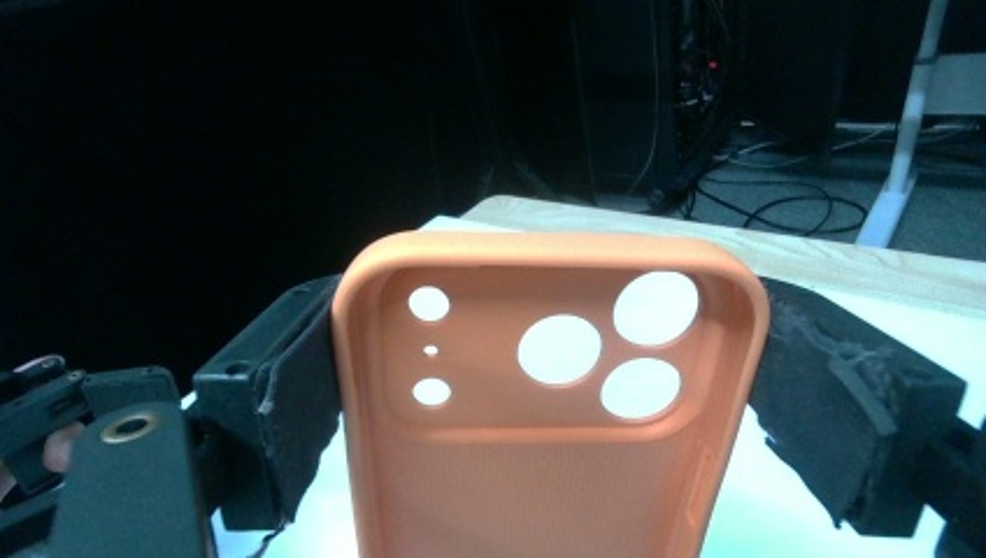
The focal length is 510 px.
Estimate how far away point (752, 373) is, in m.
0.086
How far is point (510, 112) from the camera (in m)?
1.523
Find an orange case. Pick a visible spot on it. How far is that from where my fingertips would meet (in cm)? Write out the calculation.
Where the fingertips would meet: at (531, 307), depth ≈ 11.2 cm
Orange case: at (508, 470), depth ≈ 10.0 cm
Forward = object depth − fingertip depth = 10.0 − 11.2 = -1.2 cm
Right of the fingertips ≈ -0.6 cm
Down from the fingertips ≈ 3.2 cm
Total distance = √(forward² + right² + down²) = √((-1.2)² + (-0.6)² + 3.2²) = 3.5 cm
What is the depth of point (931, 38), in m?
1.209
